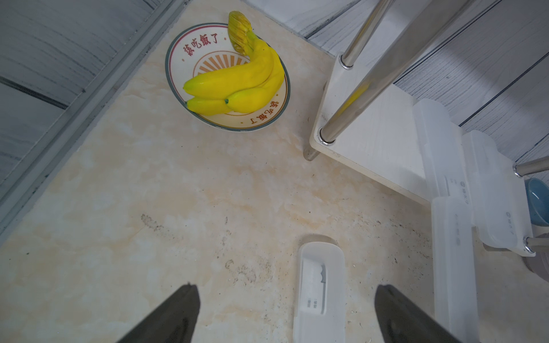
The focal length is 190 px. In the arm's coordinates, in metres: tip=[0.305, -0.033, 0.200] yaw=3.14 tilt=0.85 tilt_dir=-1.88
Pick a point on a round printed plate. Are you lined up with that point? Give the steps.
Round printed plate: pixel (175, 50)
Going straight down, the gripper lands at: (237, 265)
Gap right in the image: about -0.117 m
Gap up in the image: about 0.297 m
Image right, in the arm's axes = (cos(yaw), sin(yaw)) = (cos(3.14), sin(3.14)) = (-1.000, 0.002)
Image up, in the arm's axes = (-sin(yaw), cos(yaw)) = (-0.002, -1.000)
Move = gap right * image right + gap up * image up = -0.117 * (-1.000, 0.002) + 0.297 * (-0.002, -1.000) = (0.116, -0.297) m
New position = tip + move = (0.305, -0.033) + (0.116, -0.297) = (0.421, -0.330) m
Length of the move = sqrt(0.116^2 + (-0.297)^2) = 0.319 m
Lined up (within 0.02 m)? 0.319 >= 0.02, so no
